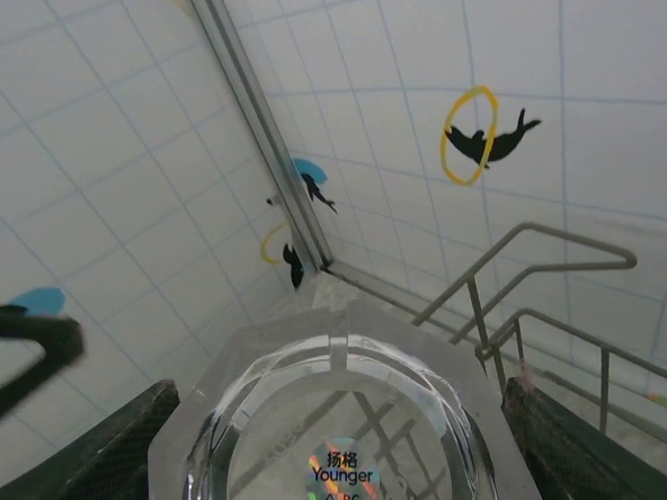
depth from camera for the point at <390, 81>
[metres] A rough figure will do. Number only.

0.42

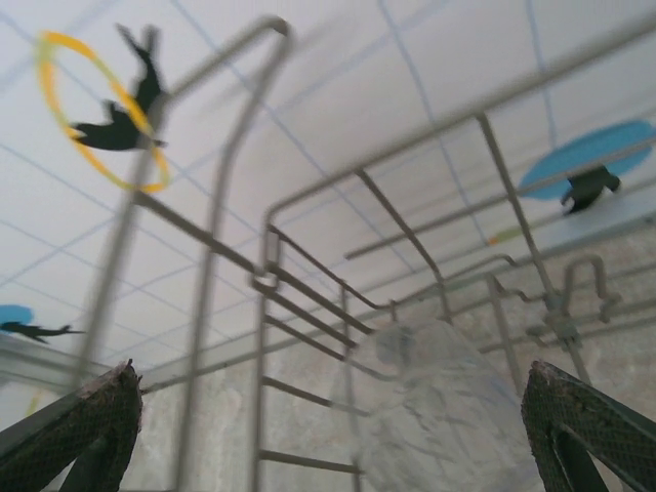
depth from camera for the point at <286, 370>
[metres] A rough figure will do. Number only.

0.38

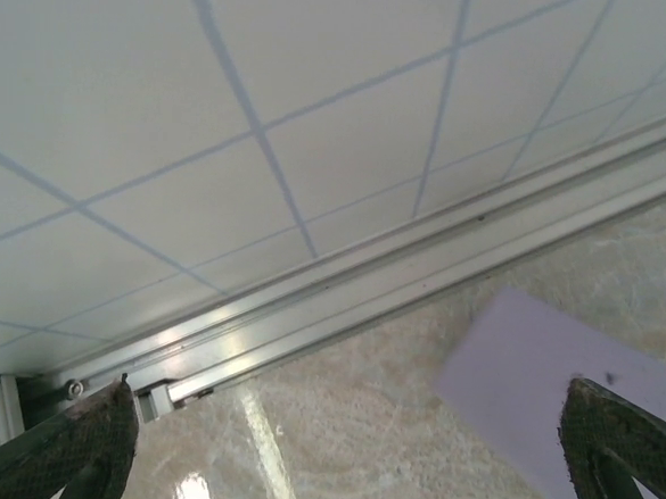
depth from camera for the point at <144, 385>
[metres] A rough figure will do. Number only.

0.26

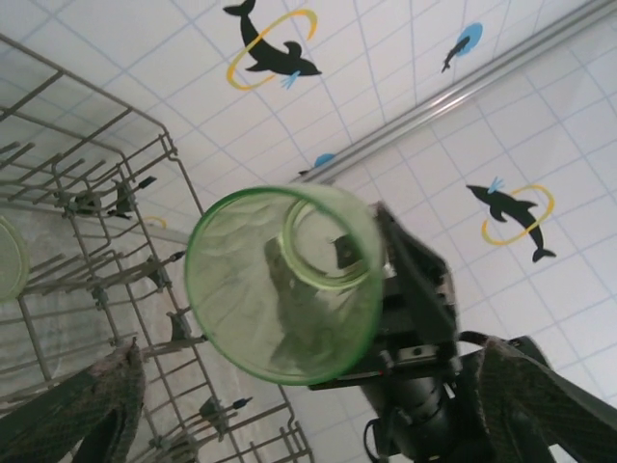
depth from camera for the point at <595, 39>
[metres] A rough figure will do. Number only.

0.68

